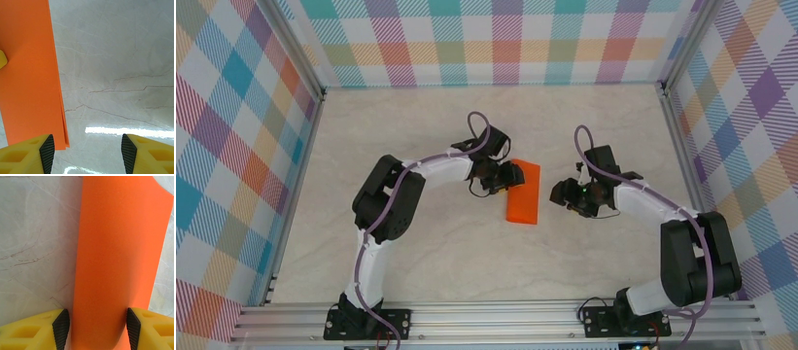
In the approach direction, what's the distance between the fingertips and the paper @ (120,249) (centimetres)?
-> 1.3cm
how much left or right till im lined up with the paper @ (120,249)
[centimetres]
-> right: 1.4cm
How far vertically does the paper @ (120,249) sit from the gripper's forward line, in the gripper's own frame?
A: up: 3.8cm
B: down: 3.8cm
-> A
